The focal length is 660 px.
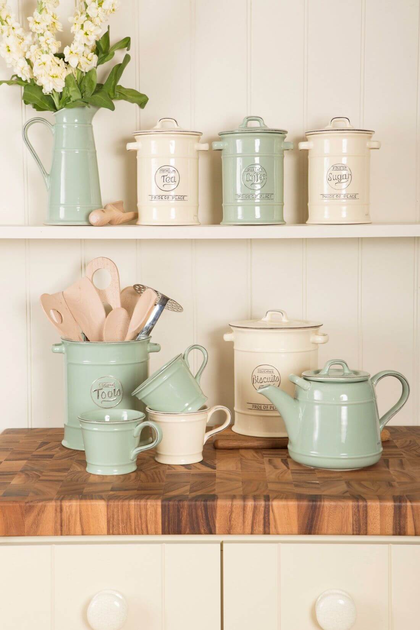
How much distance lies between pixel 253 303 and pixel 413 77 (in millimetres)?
614

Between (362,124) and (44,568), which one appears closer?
(44,568)

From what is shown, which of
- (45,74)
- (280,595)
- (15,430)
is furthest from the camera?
(15,430)

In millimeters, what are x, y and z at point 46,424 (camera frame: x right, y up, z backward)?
(-377, -252, -1520)

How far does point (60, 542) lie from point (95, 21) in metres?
0.94

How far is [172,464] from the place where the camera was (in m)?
1.20

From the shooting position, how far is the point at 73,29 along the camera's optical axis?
4.09 feet

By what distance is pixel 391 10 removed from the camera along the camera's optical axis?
1445 mm

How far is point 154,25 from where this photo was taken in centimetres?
145

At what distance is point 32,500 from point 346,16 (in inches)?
46.5

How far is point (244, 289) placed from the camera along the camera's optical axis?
4.96 ft

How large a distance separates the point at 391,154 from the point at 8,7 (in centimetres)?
87

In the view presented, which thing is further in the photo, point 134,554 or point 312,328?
point 312,328

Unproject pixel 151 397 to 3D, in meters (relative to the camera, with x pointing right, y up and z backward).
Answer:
(-0.11, -0.15, -1.20)

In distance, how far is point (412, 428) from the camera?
148 centimetres

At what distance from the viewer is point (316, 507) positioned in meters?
1.00

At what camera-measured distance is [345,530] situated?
101 cm

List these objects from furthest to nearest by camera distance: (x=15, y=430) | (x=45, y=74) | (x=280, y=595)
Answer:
(x=15, y=430) → (x=45, y=74) → (x=280, y=595)

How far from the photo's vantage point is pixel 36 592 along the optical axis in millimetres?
1015

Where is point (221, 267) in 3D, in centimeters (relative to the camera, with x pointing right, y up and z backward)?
(3, 11, -151)

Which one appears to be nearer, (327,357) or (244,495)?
(244,495)

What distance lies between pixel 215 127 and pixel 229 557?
91cm

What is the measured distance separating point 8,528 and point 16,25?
0.91 metres
